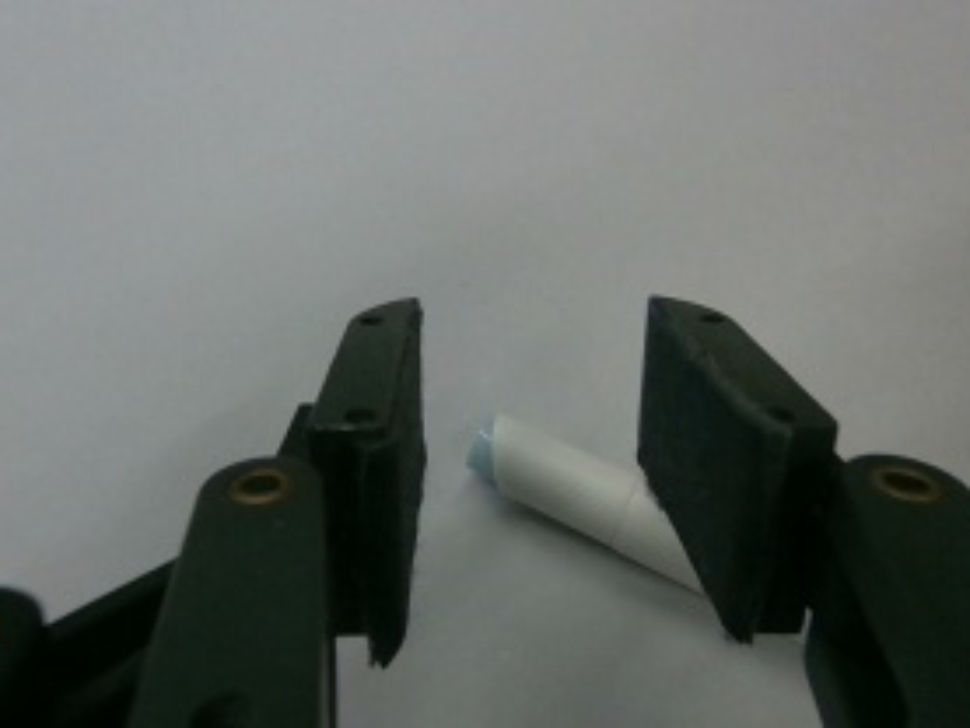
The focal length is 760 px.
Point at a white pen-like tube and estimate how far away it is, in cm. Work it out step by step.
Location: (569, 488)
Edge pixels: (581, 532), (614, 466)
Size in the image = √((614 − 581)² + (532 − 466)²) = 74 px
True size ≈ 1.3 cm
Depth = focal length × true size ÷ size in the image = 760 × 1.3 ÷ 74 = 13.4 cm
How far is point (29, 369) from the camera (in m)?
0.16
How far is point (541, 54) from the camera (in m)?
0.21
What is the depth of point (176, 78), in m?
0.21
